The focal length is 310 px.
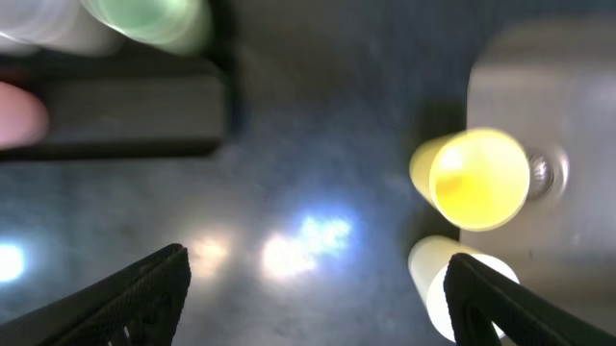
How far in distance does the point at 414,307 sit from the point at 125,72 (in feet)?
1.228

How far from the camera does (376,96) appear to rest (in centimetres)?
30.8

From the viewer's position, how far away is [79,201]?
12.03 inches

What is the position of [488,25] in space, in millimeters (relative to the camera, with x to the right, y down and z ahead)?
(185, -147, 305)

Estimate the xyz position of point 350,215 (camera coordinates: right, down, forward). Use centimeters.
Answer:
(5.1, 4.3, 32.0)

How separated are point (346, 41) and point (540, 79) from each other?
206 mm

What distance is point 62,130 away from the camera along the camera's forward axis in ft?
0.977

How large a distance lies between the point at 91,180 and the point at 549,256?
480 mm

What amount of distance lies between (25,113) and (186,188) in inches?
6.02

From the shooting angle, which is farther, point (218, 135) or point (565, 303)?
point (565, 303)

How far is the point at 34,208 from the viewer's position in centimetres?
30.4

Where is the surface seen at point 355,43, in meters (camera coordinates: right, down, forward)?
(0.053, -0.126, 0.301)

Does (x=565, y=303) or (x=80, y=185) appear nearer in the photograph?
(x=80, y=185)

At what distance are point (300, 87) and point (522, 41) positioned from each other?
0.227 metres

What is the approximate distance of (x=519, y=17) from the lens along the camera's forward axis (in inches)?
12.05

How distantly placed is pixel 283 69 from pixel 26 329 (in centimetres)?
28.0

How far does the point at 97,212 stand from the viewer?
307 millimetres

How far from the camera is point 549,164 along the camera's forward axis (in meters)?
0.329

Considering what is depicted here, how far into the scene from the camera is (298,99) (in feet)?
0.998

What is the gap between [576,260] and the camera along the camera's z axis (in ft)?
1.096
